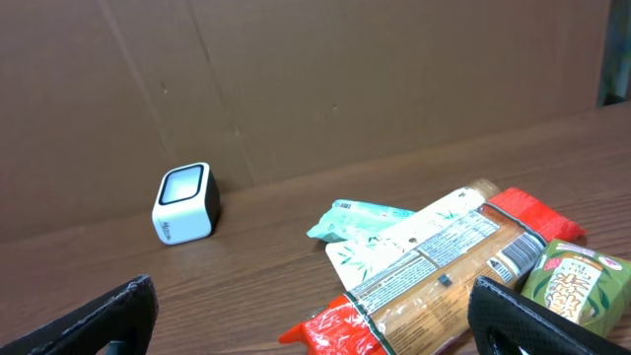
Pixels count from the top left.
left/right + up/down from the tool axis to the red-ended packet at pixel (399, 315)
Measure in centimetres. Tell me briefly.
Translate 6.7 cm to the right and 13.0 cm down.
what's the forward distance to the red-ended packet at pixel (399, 315) from the fingertips along the approach axis
Measure in centimetres. Tell me briefly.
Looks like 10.9 cm.
